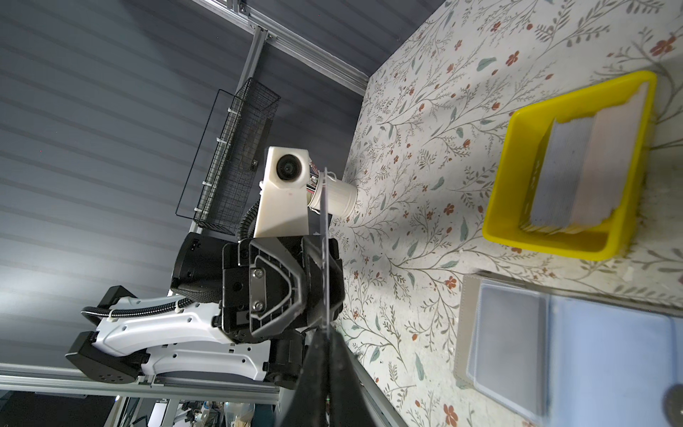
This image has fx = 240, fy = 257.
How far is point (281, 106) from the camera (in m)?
0.785
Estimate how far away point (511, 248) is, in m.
0.252
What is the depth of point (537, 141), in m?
0.246
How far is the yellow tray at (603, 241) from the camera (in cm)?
18.9
